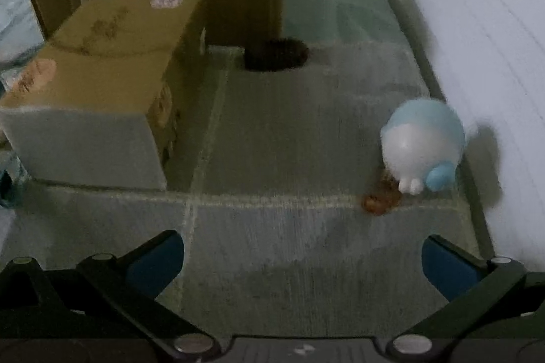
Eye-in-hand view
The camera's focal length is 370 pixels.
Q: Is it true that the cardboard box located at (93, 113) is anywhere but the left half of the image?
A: No
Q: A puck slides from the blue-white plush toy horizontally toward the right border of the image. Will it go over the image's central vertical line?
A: No
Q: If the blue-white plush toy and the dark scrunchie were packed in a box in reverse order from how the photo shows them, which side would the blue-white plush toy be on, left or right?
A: Left
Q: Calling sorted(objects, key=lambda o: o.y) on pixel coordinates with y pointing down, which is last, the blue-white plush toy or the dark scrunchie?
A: The blue-white plush toy
